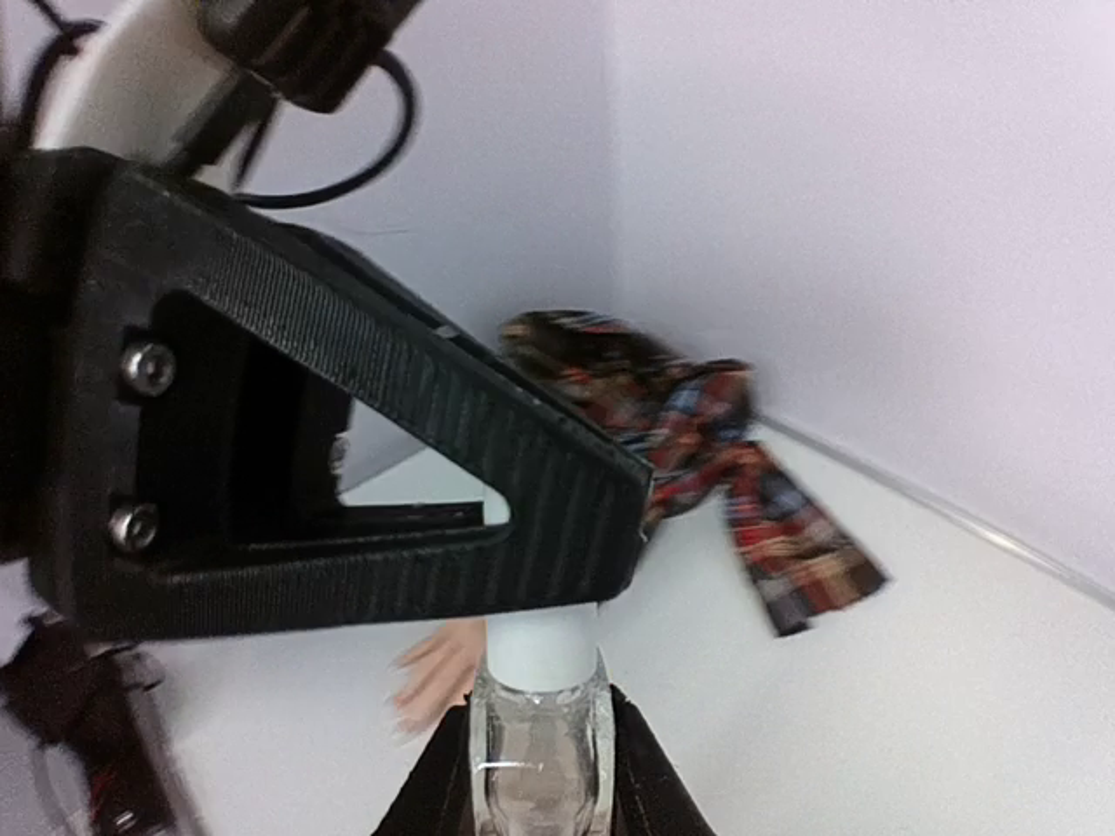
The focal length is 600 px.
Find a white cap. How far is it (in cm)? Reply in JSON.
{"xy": [544, 652], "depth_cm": 8.3}
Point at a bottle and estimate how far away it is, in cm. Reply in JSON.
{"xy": [540, 721], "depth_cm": 8.1}
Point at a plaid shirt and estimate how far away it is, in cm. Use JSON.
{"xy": [675, 410], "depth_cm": 62.6}
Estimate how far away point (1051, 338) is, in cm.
41.7
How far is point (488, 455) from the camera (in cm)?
7.3
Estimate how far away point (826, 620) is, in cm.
46.3
